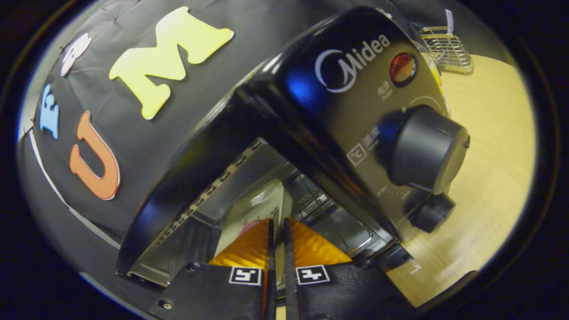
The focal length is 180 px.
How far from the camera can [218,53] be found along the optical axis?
339 mm

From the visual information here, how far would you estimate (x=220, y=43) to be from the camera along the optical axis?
0.329 m

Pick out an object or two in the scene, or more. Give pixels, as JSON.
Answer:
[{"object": "oven", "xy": [306, 110]}, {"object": "plate", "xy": [257, 207]}]

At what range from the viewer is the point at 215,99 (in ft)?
1.254

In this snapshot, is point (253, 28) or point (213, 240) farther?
point (253, 28)

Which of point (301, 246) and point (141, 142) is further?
point (141, 142)

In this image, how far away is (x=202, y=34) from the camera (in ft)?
1.009

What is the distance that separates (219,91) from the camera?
376 millimetres

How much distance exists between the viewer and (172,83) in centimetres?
34.2

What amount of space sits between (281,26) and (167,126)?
1.418 ft

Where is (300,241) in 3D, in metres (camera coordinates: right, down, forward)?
(0.012, 0.062, 0.105)

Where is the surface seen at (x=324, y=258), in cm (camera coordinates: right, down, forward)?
(2.4, 6.5, 8.5)

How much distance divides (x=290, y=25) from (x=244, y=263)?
541 mm

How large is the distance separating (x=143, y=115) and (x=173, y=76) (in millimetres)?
146

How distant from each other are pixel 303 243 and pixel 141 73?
56.6 centimetres

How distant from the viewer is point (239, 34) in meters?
0.327

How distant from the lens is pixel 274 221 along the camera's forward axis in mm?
148

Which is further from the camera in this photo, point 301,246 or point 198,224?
point 198,224
